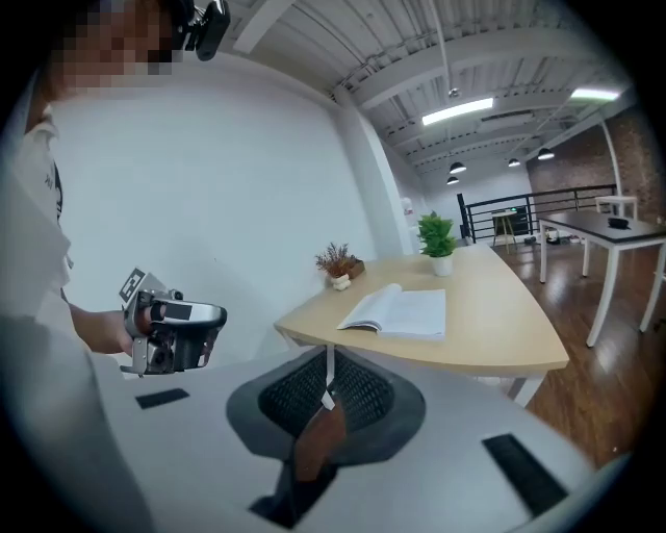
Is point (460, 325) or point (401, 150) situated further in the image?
point (401, 150)

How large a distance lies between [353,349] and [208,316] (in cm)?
38.2

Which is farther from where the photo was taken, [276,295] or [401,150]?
[401,150]

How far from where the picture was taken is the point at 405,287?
0.66m

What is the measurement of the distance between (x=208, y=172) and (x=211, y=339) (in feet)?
2.58

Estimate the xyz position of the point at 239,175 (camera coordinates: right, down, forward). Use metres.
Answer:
(-0.472, -0.483, 0.684)

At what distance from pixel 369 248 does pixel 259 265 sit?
3.846 feet

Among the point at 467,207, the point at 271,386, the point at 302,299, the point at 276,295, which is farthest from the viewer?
the point at 467,207

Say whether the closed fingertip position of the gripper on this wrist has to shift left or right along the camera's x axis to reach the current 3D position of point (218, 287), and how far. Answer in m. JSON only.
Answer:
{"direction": "left", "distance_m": 0.471}

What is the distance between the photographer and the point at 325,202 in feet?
3.83

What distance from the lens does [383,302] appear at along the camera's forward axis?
51.1 centimetres

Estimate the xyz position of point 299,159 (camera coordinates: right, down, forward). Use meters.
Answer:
(-0.229, -0.790, 1.004)

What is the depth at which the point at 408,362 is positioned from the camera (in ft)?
1.05

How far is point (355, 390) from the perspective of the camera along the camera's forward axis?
0.08 m

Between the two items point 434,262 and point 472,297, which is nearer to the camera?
point 472,297

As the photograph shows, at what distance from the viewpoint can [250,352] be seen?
2.103 ft

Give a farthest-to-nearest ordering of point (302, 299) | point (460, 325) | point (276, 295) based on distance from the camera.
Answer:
point (302, 299) > point (276, 295) > point (460, 325)

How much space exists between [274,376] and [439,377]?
1.309ft

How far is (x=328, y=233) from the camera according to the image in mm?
1152

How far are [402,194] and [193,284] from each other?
373.8 cm

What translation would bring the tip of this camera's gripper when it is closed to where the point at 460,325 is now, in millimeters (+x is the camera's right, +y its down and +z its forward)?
(355, 100, 232)

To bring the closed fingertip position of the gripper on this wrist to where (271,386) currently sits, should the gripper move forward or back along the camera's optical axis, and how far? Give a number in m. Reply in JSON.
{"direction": "back", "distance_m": 0.046}

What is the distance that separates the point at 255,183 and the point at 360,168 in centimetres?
129.5

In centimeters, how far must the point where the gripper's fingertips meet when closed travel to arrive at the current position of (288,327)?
62.2

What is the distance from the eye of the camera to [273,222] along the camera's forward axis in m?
0.82

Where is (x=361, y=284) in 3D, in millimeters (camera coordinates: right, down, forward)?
(177, 95, 886)

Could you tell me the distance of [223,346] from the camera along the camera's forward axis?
0.56m
